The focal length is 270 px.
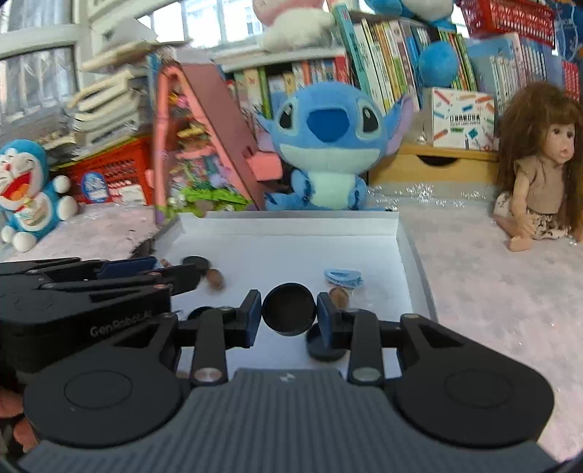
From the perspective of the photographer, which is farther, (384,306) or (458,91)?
(458,91)

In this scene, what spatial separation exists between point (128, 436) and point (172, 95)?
0.363 m

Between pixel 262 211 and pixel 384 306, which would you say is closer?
pixel 384 306

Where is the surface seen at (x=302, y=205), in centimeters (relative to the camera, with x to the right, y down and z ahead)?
(1.7, -3.4, 33.9)

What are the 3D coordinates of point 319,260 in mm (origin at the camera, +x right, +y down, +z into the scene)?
(33, 30, 288)

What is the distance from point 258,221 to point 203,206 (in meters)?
0.090

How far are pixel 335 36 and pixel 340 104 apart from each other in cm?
20.5

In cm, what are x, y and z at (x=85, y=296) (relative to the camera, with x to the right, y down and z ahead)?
(-8.3, 2.6, 8.6)

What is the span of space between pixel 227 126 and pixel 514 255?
41.0cm

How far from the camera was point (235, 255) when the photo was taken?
1.017 feet

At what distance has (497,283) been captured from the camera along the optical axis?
0.218 metres

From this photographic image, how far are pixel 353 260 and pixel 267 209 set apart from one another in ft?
0.415

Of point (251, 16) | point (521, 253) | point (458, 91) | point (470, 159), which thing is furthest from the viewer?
point (251, 16)

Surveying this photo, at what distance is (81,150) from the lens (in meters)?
0.436

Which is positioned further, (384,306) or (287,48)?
(287,48)

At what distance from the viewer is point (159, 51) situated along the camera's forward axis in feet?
1.158

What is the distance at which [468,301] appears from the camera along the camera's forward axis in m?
0.209

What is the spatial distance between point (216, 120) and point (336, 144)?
155 millimetres

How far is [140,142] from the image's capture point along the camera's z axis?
1.381ft

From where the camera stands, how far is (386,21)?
0.333m

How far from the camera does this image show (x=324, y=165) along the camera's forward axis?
31.0 cm

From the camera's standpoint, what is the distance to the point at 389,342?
0.274 feet

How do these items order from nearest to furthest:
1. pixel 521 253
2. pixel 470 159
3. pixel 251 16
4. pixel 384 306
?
pixel 384 306
pixel 521 253
pixel 470 159
pixel 251 16
